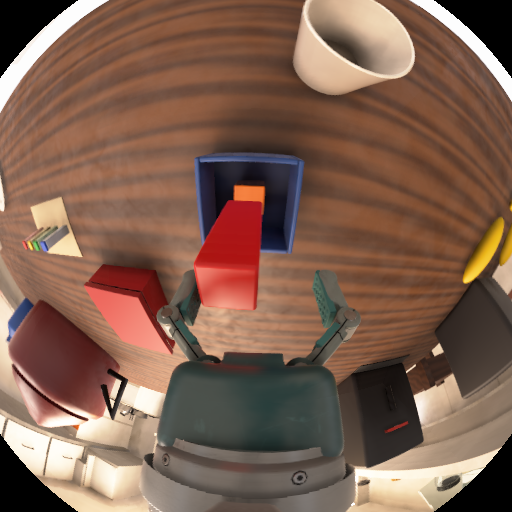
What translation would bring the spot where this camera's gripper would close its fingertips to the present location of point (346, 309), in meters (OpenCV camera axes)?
(0.043, 0.012, -0.035)

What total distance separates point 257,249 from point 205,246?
0.080ft

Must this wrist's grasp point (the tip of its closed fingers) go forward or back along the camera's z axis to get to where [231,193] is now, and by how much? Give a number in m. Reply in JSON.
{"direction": "forward", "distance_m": 0.095}

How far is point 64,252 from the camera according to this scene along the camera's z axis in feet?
0.945

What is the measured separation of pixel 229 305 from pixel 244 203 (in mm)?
81

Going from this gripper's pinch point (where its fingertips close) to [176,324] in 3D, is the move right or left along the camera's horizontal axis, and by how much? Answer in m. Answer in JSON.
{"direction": "left", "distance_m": 0.040}

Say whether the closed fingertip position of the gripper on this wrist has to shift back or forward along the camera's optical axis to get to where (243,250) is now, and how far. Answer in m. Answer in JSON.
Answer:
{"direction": "back", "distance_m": 0.036}

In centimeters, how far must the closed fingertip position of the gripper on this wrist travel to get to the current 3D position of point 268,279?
18.1

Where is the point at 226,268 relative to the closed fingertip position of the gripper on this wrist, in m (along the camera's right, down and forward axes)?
(-0.014, -0.009, -0.044)

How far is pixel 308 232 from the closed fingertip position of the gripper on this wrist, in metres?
0.153

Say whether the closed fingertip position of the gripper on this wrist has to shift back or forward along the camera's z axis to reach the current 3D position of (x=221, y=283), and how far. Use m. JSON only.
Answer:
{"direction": "back", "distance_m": 0.040}

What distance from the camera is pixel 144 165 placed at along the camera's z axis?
19.9 cm

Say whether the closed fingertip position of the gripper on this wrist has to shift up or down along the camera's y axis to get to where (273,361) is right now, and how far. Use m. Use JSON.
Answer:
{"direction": "down", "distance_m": 0.022}

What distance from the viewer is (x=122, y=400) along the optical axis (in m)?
1.604

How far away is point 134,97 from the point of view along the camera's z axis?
0.143 meters

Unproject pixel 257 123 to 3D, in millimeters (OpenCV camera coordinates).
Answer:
(2, -147, 173)

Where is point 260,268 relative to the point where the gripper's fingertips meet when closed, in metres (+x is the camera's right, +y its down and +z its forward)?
(0.005, 0.005, 0.166)

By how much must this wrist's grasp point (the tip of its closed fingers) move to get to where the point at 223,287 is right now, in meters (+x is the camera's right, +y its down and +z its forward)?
(-0.016, -0.001, -0.038)

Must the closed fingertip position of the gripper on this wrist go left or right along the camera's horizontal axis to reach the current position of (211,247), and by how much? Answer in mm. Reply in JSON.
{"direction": "left", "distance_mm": 23}
